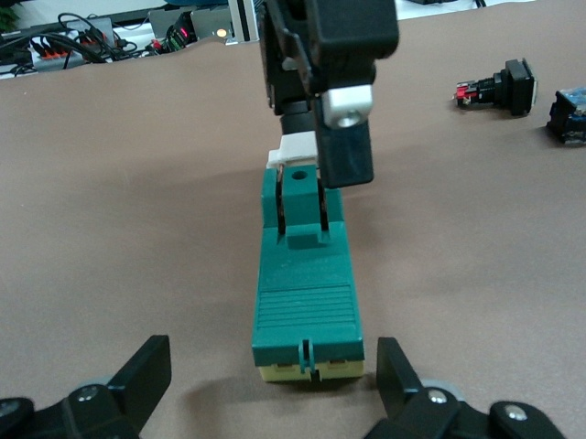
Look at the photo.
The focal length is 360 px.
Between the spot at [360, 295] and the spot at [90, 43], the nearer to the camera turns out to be the spot at [360, 295].
